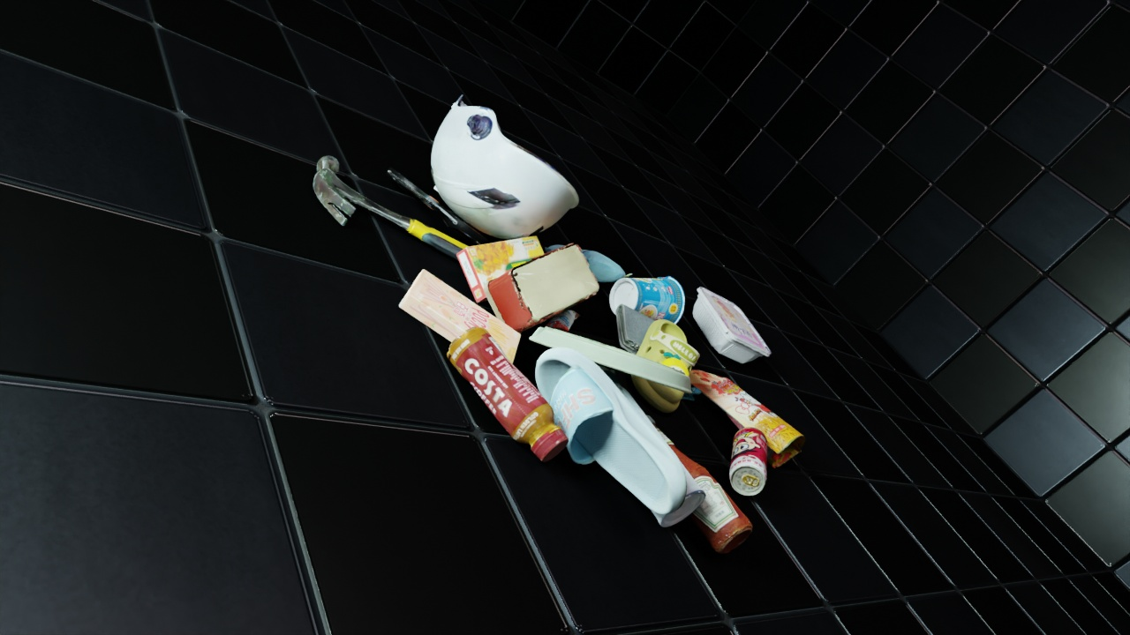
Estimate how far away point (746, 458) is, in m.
1.202
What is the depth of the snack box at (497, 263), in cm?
118.2
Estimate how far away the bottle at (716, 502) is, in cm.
105.0
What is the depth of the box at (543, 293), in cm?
114.7
